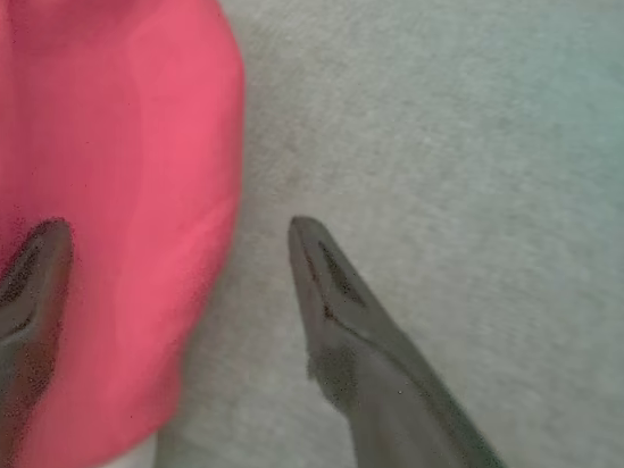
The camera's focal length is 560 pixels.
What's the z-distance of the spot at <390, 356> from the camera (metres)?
0.080 metres

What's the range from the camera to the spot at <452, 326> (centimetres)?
12.3 centimetres

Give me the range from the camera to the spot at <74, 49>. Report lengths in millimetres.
108 millimetres

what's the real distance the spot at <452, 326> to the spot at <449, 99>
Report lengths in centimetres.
7.4 centimetres

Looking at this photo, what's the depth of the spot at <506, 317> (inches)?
5.0 inches

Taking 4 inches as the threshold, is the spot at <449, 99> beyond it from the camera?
yes

